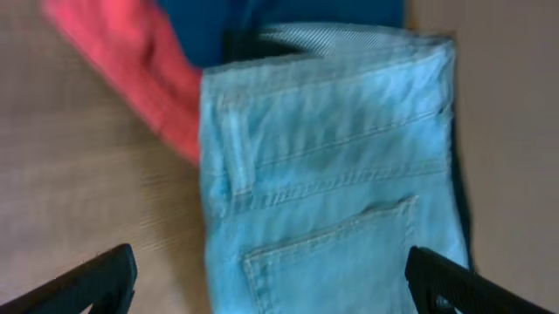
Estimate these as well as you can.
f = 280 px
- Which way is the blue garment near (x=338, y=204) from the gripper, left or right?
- With the gripper as reference, the blue garment near (x=338, y=204) sits to the right.
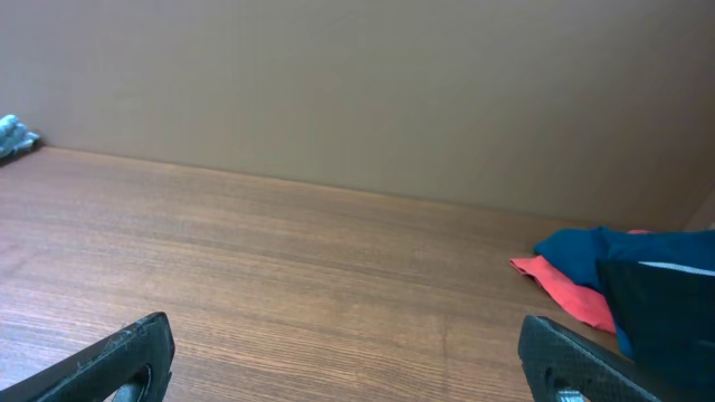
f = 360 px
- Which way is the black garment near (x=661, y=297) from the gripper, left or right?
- With the gripper as reference, the black garment near (x=661, y=297) sits to the right.
